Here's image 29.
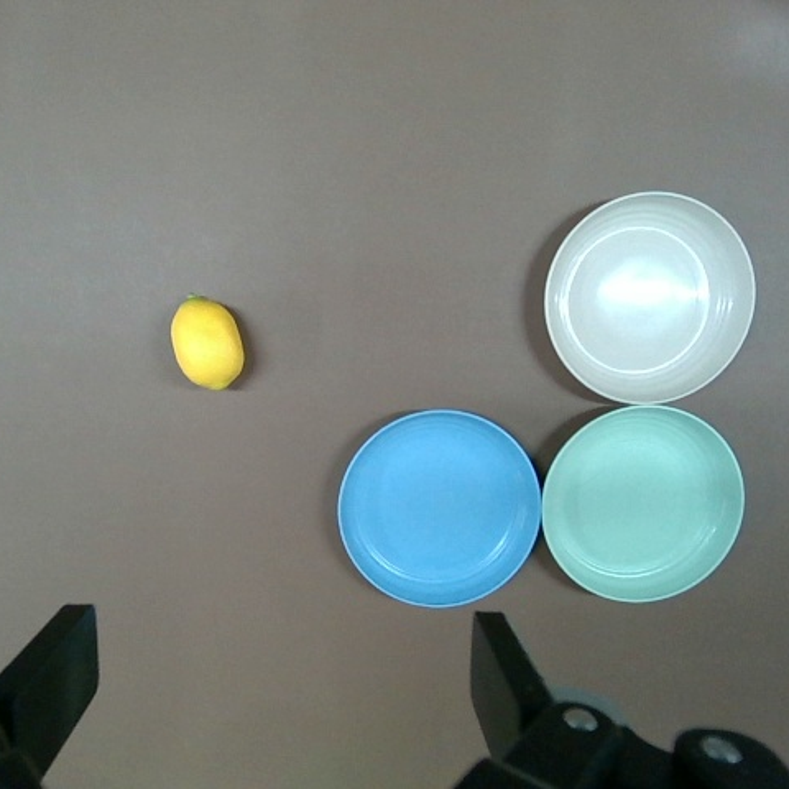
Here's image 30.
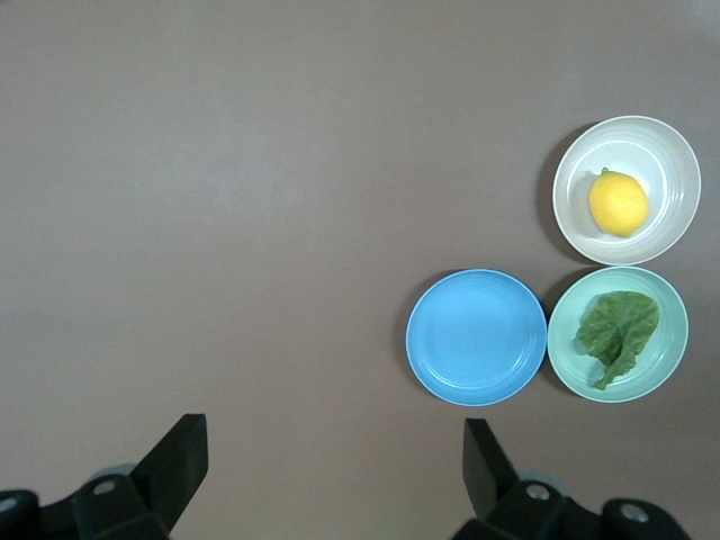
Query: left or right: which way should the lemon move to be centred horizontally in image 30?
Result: left
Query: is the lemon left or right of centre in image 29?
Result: left
